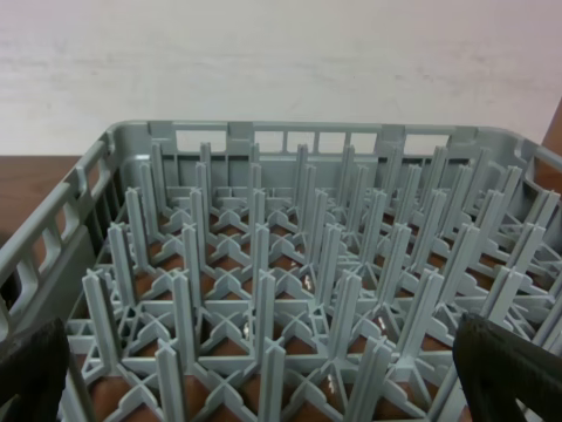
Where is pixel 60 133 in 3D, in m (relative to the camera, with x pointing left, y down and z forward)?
(0.343, -0.121, 0.569)

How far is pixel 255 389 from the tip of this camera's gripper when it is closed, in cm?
18.5

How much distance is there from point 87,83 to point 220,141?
0.228 metres

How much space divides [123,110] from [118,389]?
0.436 m

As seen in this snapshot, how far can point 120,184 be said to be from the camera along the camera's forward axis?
41.8 centimetres

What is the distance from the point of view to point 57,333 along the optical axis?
80 millimetres

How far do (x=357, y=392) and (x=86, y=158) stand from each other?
0.293 m

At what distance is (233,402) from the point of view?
0.239m

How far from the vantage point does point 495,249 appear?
1.355 feet

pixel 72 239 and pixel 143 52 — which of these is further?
pixel 143 52

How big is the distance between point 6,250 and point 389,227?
36.2 cm

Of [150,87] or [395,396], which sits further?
[150,87]

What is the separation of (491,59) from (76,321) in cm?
64.4

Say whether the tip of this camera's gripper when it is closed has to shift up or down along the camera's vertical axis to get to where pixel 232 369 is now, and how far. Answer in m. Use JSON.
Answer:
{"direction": "down", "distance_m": 0.076}

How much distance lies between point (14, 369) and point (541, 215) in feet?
1.515

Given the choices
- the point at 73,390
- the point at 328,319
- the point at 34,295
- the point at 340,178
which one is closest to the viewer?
the point at 73,390

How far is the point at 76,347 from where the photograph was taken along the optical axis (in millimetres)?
84

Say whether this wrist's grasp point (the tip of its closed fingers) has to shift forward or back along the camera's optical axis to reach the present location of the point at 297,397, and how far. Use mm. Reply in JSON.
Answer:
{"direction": "forward", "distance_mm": 150}

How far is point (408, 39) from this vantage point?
1.835ft

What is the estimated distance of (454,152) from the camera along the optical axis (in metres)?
0.489

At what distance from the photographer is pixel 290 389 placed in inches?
9.98

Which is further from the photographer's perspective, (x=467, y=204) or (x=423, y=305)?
(x=467, y=204)

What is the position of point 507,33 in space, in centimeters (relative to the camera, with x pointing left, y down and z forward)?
(-33.2, -26.1, 57.1)

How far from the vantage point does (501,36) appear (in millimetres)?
572

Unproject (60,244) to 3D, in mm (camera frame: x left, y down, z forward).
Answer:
(171, 26, 284)

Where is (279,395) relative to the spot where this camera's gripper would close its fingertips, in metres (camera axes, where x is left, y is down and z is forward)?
(-0.004, 0.069, 0.119)

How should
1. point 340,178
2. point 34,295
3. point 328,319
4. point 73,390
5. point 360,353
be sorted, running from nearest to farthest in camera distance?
point 73,390 < point 34,295 < point 360,353 < point 328,319 < point 340,178
